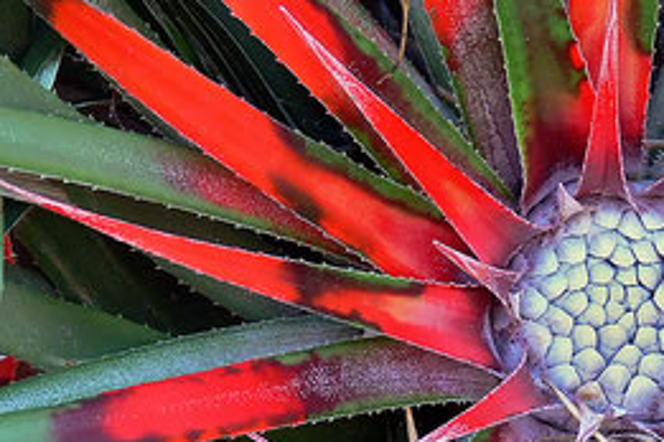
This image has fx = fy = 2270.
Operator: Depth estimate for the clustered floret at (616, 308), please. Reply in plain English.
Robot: 20.4in from the camera.
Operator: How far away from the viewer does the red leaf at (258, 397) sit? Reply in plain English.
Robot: About 20.2in from the camera.
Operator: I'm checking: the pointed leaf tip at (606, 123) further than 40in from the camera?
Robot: No
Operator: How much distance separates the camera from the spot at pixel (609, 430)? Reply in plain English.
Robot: Roughly 21.2in from the viewpoint.
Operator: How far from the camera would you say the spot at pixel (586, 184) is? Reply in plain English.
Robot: It's 20.7in away.
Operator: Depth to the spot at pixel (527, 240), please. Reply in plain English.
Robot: Around 20.8in.
